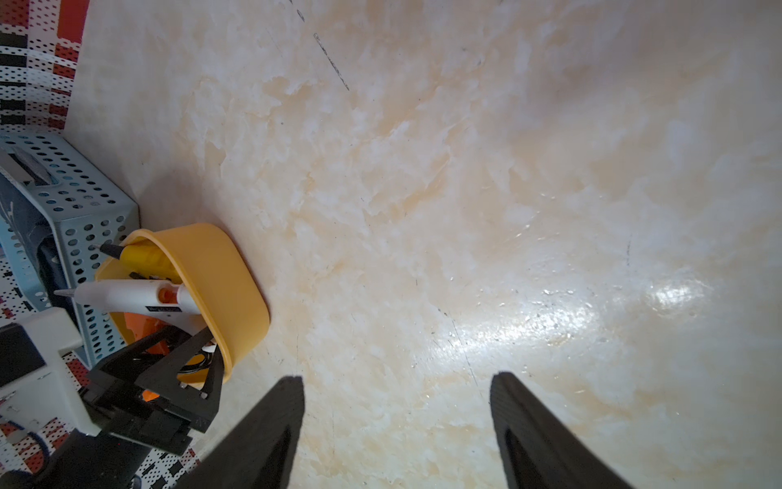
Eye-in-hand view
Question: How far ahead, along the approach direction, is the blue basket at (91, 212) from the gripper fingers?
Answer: 0.243 m

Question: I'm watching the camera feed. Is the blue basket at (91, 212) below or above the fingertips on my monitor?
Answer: above

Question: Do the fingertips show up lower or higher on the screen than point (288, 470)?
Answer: higher

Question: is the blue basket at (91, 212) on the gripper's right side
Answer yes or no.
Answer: no

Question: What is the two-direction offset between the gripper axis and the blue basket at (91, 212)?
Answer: 0.366 m left; 0.031 m down

